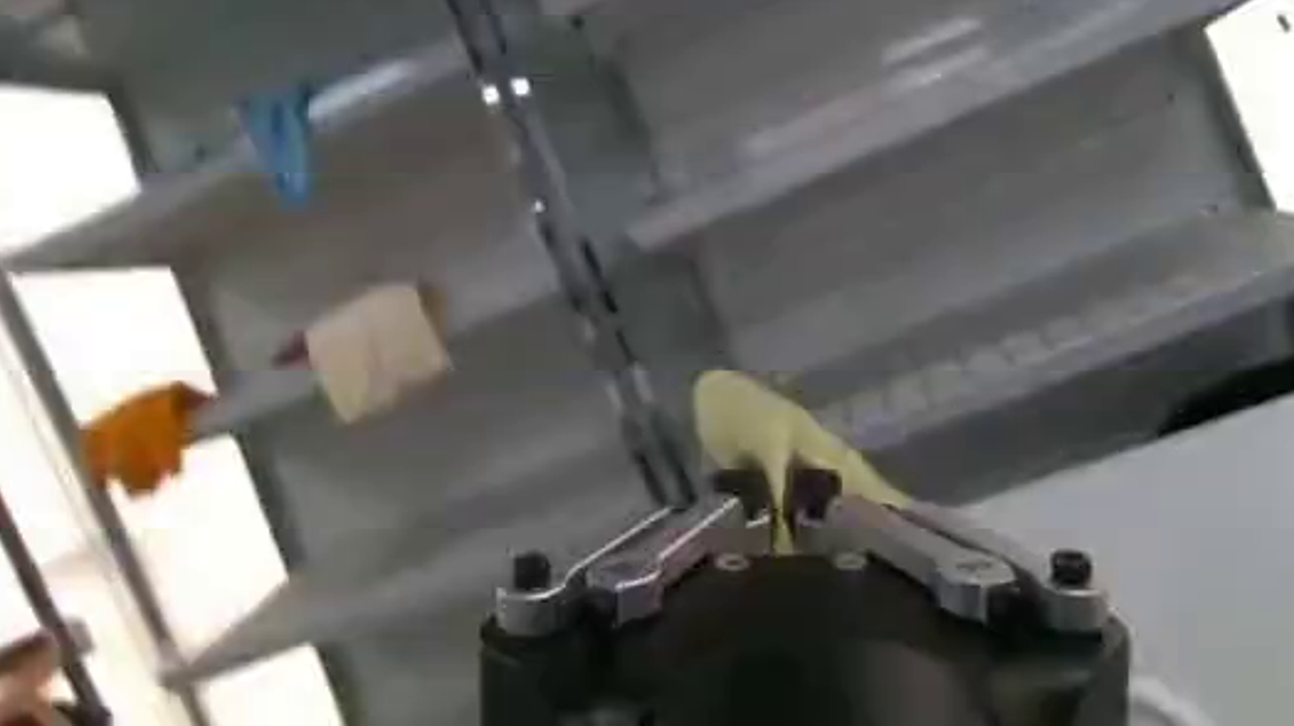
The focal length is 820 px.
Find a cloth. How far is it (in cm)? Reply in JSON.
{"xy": [134, 438], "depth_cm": 120.3}
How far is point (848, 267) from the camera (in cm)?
142.6
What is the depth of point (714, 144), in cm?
145.8
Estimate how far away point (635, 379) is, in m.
1.006
